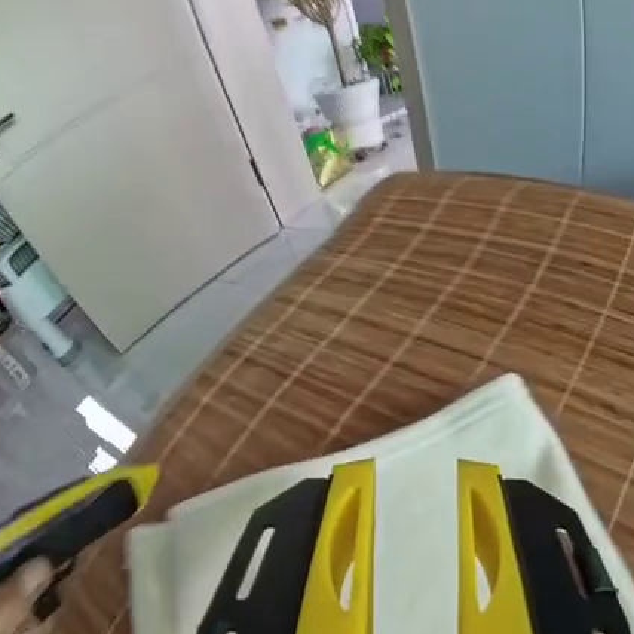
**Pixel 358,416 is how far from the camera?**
~28 centimetres.

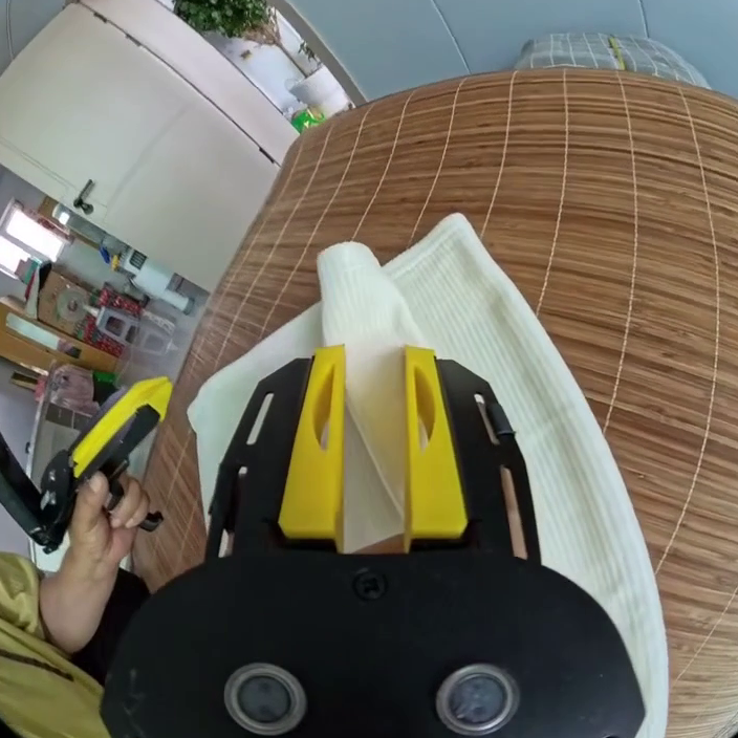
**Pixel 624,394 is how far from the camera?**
~11 centimetres.

